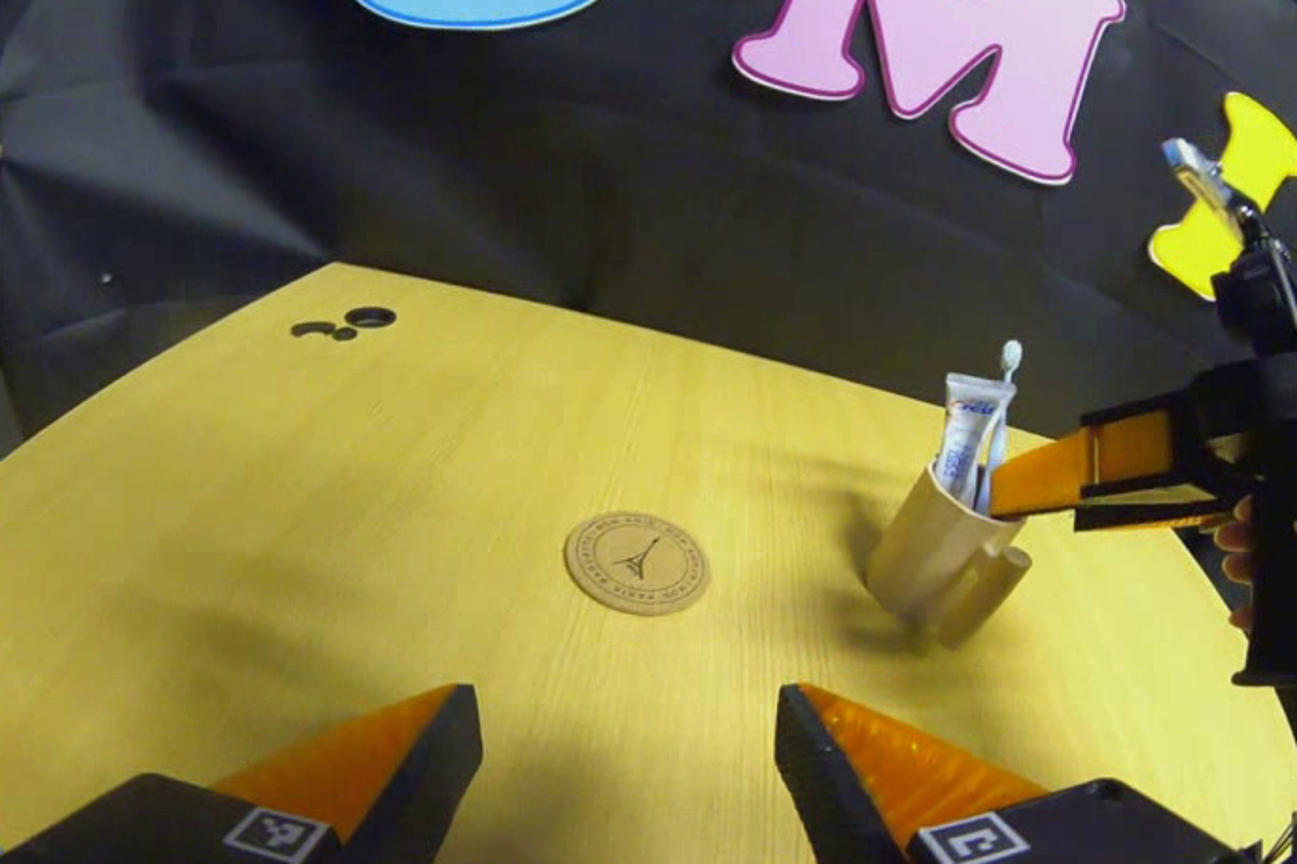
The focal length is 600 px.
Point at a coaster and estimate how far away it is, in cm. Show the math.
Position in the image: (638, 564)
Opposite edges: (566, 563), (708, 563)
Size in pixels = 708 - 566 = 142 px
Actual size: about 9.0 cm
Depth = focal length * actual size / size in pixels = 600 * 9.0 / 142 = 38.0 cm
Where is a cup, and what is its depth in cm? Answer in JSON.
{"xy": [944, 560], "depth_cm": 34.4}
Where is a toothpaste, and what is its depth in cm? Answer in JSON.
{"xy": [967, 426], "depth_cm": 36.0}
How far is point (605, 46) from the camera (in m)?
0.443
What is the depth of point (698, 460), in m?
0.479
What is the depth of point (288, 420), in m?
0.399
